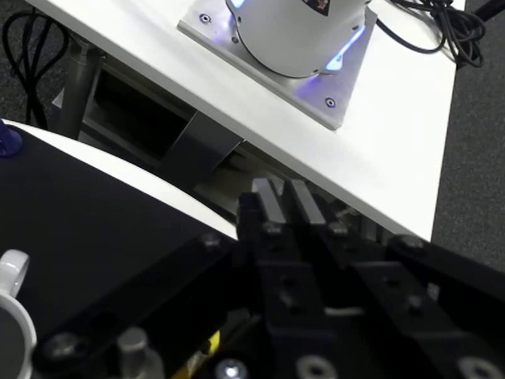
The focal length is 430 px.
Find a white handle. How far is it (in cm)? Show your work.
Location: (14, 263)
Opposite edges: (2, 292), (18, 250)
Size in the image = √((18 - 2)² + (292 - 250)²) = 45 px
Physical size ≈ 3.3 cm
Depth = focal length × physical size / size in the image = 430 × 3.3 / 45 = 31.5 cm
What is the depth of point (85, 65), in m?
0.593
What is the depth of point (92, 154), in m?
0.474
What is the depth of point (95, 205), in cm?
45.3
